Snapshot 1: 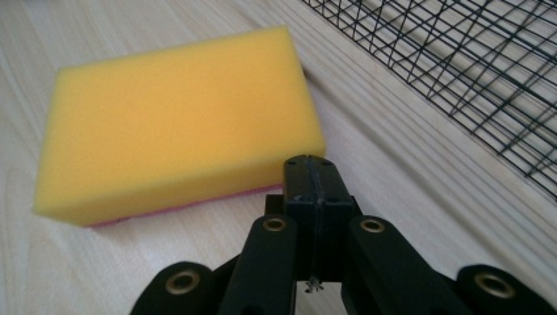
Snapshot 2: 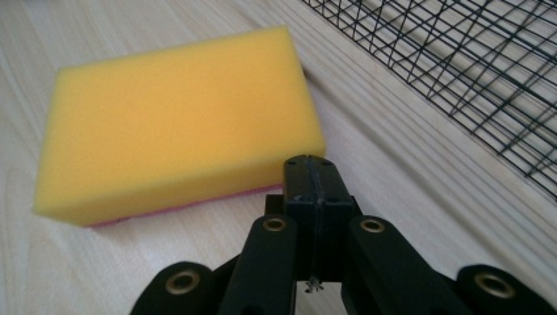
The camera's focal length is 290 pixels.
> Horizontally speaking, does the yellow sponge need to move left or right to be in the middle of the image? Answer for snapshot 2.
right
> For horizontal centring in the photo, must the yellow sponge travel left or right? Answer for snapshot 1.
right
